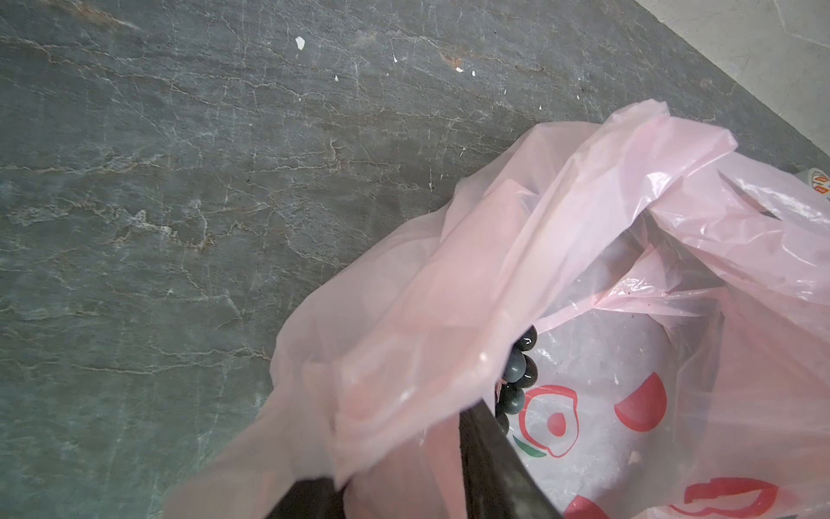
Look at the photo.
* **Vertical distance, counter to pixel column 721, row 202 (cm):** 9.8
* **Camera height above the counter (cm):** 18.4
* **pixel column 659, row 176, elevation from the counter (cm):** 10.4
